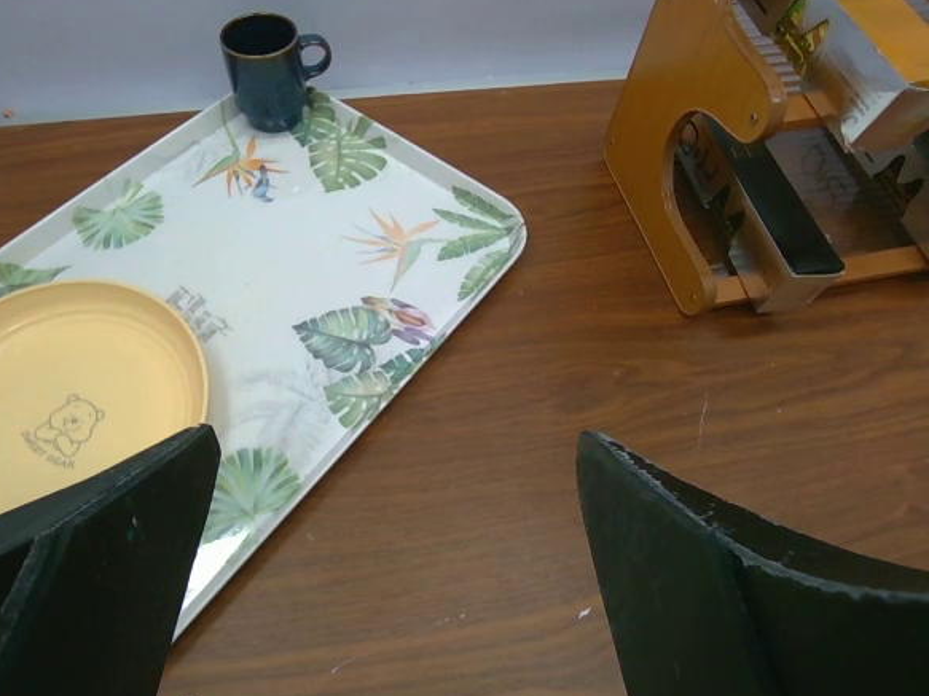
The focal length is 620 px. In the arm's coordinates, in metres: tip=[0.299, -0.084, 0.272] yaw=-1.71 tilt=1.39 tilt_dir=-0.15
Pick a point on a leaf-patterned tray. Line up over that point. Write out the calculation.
Leaf-patterned tray: pixel (435, 193)
Where the gripper would land: (401, 609)
Offset right in the picture ≈ 0.024 m
Offset up in the picture ≈ 0.325 m
Picture right, in the arm's axes = (cos(yaw), sin(yaw)) = (cos(-1.71), sin(-1.71)) = (-0.139, -0.990)
Picture up, in the arm's axes = (-sin(yaw), cos(yaw)) = (0.990, -0.139)
Move = offset right × picture right + offset up × picture up = 0.024 × (-0.139, -0.990) + 0.325 × (0.990, -0.139) = (0.318, -0.069) m
Target = tip + move = (0.299, -0.084) + (0.318, -0.069) = (0.617, -0.153) m
Length of the move = √(0.318² + (-0.069)²) = 0.325 m
Lined up to begin with (within 0.02 m)? 0.325 ≥ 0.02, so no
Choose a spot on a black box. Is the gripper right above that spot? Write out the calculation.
Black box: pixel (780, 217)
Where the gripper would land: (401, 609)
Offset right in the picture ≈ 0.265 m
Offset up in the picture ≈ 0.245 m
Picture right, in the arm's axes = (cos(yaw), sin(yaw)) = (cos(-1.71), sin(-1.71)) = (-0.139, -0.990)
Picture up, in the arm's axes = (-sin(yaw), cos(yaw)) = (0.990, -0.139)
Move = offset right × picture right + offset up × picture up = 0.265 × (-0.139, -0.990) + 0.245 × (0.990, -0.139) = (0.206, -0.296) m
Target = tip + move = (0.299, -0.084) + (0.206, -0.296) = (0.505, -0.380) m
Length of the move = √(0.206² + (-0.296)²) = 0.361 m
Lined up (within 0.02 m)? 0.361 ≥ 0.02, so no
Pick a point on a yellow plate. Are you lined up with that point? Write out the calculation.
Yellow plate: pixel (37, 416)
Where the gripper would land: (401, 609)
Offset right in the picture ≈ -0.241 m
Offset up in the picture ≈ 0.115 m
Picture right, in the arm's axes = (cos(yaw), sin(yaw)) = (cos(-1.71), sin(-1.71)) = (-0.139, -0.990)
Picture up, in the arm's axes = (-sin(yaw), cos(yaw)) = (0.990, -0.139)
Move = offset right × picture right + offset up × picture up = -0.241 × (-0.139, -0.990) + 0.115 × (0.990, -0.139) = (0.147, 0.223) m
Target = tip + move = (0.299, -0.084) + (0.147, 0.223) = (0.446, 0.139) m
Length of the move = √(0.147² + 0.223²) = 0.267 m
Lined up (within 0.02 m)? 0.267 ≥ 0.02, so no
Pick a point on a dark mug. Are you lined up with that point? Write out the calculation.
Dark mug: pixel (266, 64)
Where the gripper would land: (401, 609)
Offset right in the picture ≈ -0.113 m
Offset up in the picture ≈ 0.390 m
Picture right, in the arm's axes = (cos(yaw), sin(yaw)) = (cos(-1.71), sin(-1.71)) = (-0.139, -0.990)
Picture up, in the arm's axes = (-sin(yaw), cos(yaw)) = (0.990, -0.139)
Move = offset right × picture right + offset up × picture up = -0.113 × (-0.139, -0.990) + 0.390 × (0.990, -0.139) = (0.402, 0.058) m
Target = tip + move = (0.299, -0.084) + (0.402, 0.058) = (0.701, -0.026) m
Length of the move = √(0.402² + 0.058²) = 0.406 m
Lined up (within 0.02 m)? 0.406 ≥ 0.02, so no
